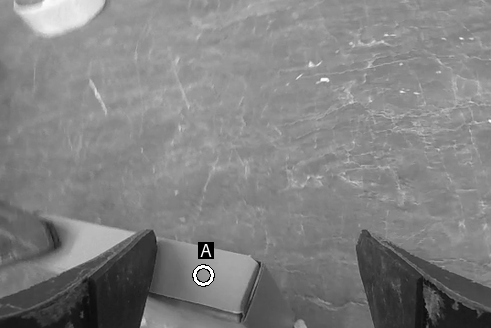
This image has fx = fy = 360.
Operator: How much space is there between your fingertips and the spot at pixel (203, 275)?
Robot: 26 millimetres, roughly.
